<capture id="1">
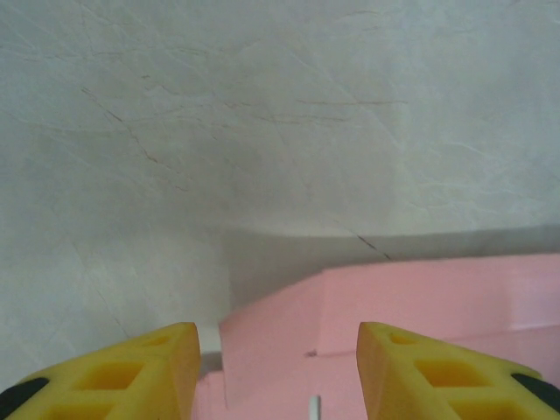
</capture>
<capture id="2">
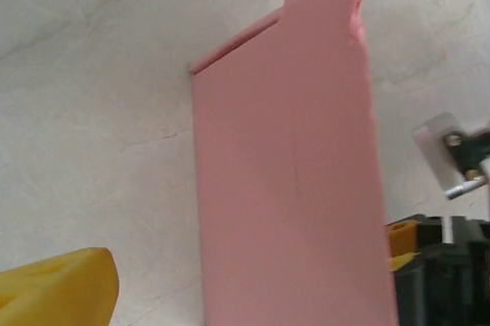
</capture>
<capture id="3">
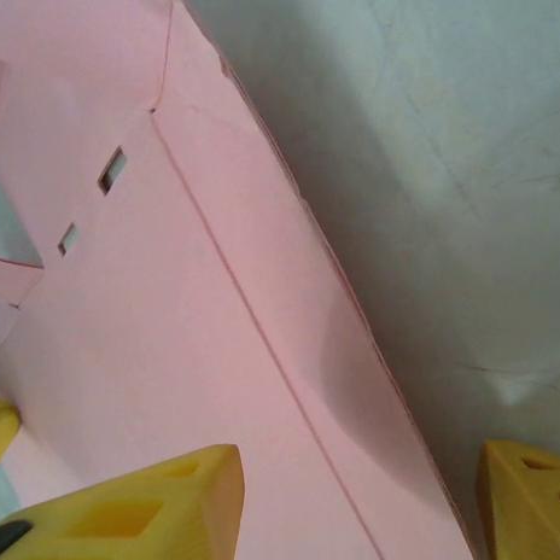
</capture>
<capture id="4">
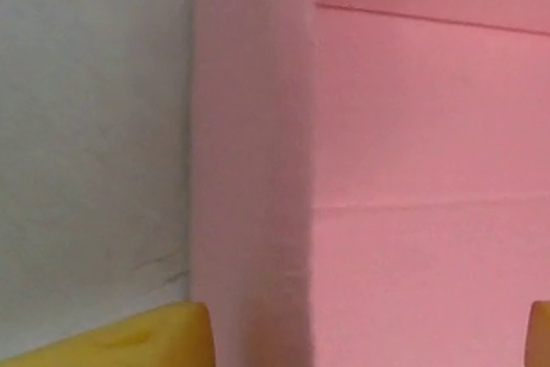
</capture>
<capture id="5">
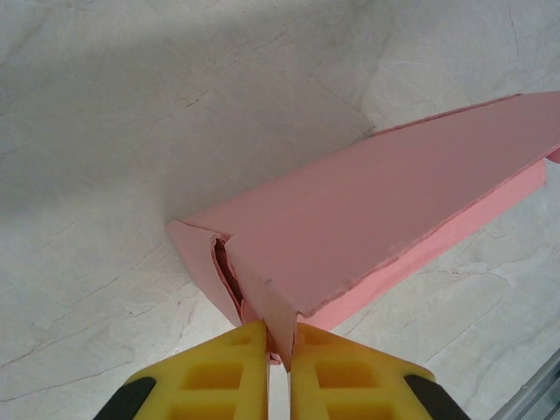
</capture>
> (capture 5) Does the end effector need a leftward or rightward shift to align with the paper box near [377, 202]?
right
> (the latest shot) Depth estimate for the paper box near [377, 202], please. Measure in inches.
around 3.8 in
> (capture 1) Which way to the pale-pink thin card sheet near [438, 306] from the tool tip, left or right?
right
